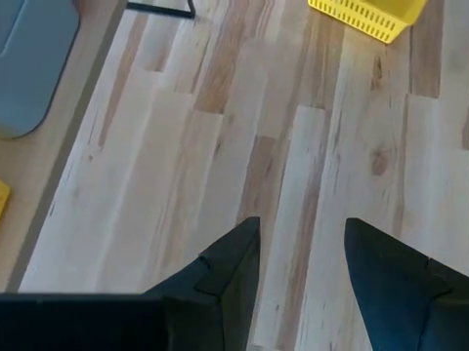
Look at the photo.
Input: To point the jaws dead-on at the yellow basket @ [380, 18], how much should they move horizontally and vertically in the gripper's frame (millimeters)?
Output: You'd move 113 mm to the right and 109 mm up.
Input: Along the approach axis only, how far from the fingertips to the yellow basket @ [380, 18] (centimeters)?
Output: About 34 cm along the axis.
